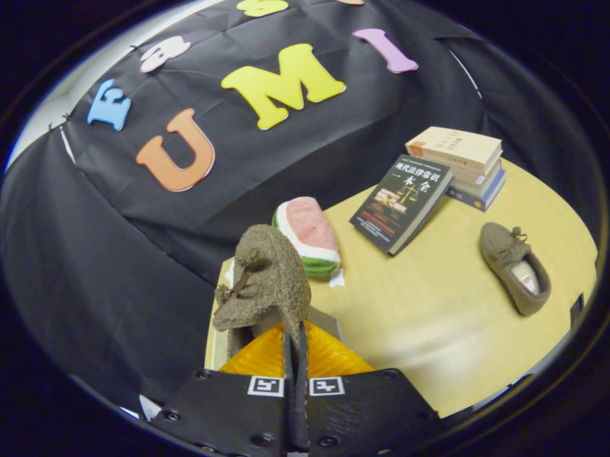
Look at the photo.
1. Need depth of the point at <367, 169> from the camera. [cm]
74.2
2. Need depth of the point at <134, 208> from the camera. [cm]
70.2
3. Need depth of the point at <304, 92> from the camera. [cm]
55.6
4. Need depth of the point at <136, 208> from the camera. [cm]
70.4
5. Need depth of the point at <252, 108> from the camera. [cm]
57.4
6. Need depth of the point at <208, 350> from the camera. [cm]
50.1
